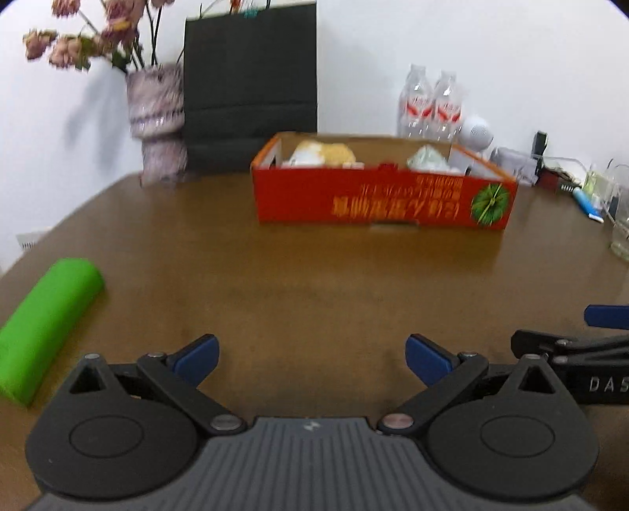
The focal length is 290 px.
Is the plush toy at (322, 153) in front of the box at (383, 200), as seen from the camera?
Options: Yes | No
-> No
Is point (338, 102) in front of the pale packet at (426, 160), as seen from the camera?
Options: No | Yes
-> No
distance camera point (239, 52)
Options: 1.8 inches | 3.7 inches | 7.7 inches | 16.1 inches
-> 16.1 inches
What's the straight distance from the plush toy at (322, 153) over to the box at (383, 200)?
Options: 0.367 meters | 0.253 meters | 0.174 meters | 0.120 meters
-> 0.174 meters
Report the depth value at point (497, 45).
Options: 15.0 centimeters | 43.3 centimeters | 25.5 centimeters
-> 43.3 centimeters
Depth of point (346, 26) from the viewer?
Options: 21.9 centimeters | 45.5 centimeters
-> 45.5 centimeters
